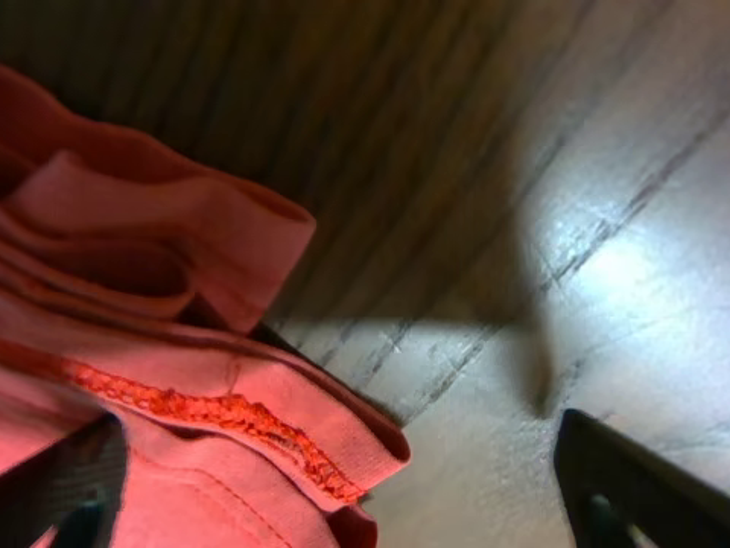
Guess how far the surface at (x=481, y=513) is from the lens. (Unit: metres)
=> Roughly 0.119 m from the viewpoint.
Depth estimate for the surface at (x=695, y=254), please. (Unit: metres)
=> About 0.086 m from the camera.
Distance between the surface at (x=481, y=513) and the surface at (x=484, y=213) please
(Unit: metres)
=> I'd say 0.077 m.
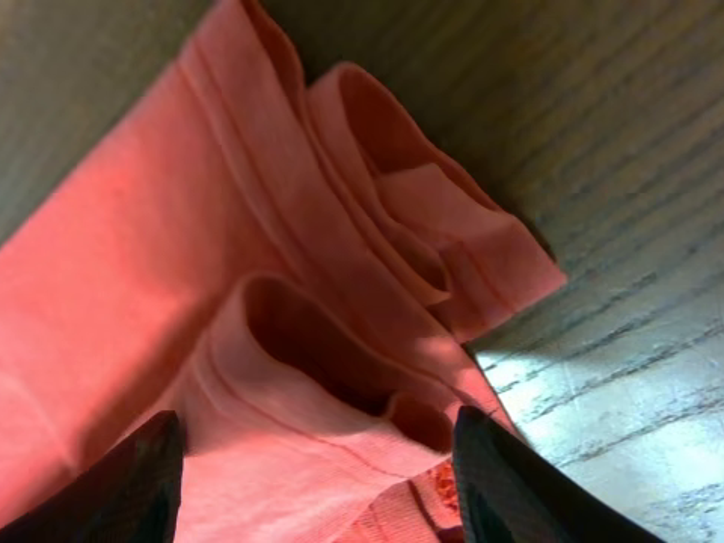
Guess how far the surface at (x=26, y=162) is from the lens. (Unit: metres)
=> Roughly 0.124 m from the viewpoint.
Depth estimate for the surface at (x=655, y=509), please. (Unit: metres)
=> About 0.116 m from the camera.
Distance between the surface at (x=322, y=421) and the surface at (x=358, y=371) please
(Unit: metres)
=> I'd say 0.014 m.
